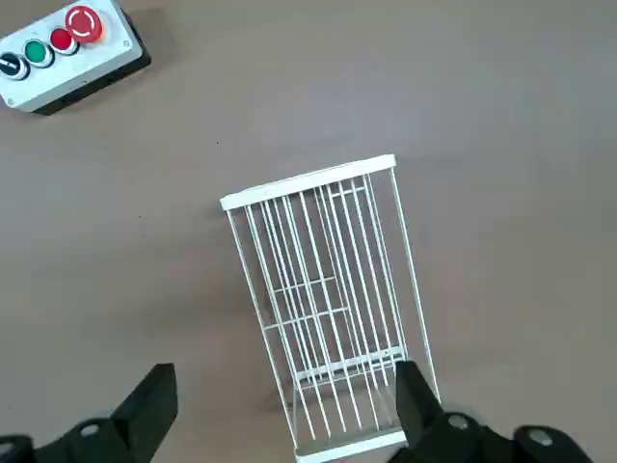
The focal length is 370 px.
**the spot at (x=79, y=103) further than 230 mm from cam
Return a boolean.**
true

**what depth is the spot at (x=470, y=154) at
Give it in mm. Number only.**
540

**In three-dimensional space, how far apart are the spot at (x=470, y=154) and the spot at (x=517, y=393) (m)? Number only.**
0.393

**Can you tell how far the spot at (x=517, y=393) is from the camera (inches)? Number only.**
23.7

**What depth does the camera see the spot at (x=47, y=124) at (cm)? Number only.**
51.2

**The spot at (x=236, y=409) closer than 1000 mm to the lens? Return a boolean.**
true

